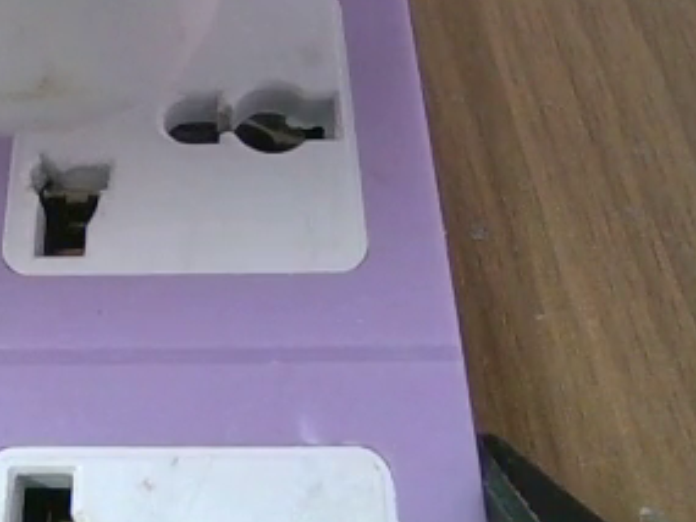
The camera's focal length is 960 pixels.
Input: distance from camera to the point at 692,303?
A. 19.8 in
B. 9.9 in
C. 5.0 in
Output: C.
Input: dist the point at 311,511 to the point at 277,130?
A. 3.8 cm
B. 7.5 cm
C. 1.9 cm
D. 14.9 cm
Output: A.
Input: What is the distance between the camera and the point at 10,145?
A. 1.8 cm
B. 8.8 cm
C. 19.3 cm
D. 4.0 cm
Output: B.
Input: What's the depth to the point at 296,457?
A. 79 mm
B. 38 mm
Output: A.
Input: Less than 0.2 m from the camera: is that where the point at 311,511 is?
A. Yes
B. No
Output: A.
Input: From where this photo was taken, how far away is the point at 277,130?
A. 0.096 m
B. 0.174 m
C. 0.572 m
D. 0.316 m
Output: A.
